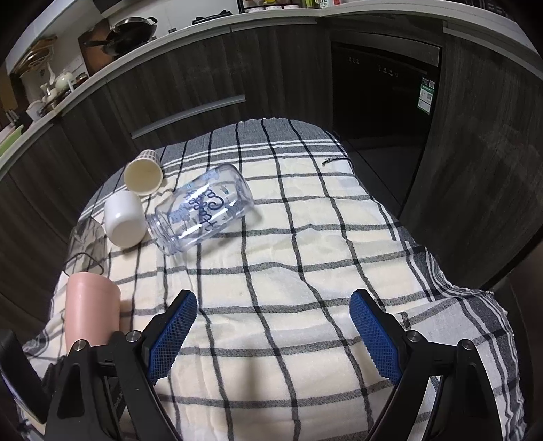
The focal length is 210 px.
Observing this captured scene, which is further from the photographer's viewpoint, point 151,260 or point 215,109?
point 215,109

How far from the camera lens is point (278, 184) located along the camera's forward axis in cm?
30.6

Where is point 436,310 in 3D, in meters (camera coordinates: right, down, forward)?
(0.149, 0.078, 0.138)

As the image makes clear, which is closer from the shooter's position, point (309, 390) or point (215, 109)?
point (309, 390)

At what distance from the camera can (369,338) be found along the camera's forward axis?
0.260ft

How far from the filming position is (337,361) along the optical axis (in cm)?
14.7

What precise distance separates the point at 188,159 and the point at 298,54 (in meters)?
0.719

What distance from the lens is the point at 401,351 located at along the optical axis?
57 millimetres

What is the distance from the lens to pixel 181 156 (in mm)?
418

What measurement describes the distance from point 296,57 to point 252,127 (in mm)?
583

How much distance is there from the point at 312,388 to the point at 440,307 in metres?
0.135

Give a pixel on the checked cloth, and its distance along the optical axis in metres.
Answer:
[305, 259], 0.221 metres

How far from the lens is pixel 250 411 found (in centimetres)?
12.5

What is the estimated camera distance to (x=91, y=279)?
15.3 cm

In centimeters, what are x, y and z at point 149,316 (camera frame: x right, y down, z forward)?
(-13.8, 10.6, 19.4)

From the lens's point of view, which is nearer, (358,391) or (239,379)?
(358,391)

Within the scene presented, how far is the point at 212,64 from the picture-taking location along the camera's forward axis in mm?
697

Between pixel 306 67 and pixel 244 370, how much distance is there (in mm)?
1023
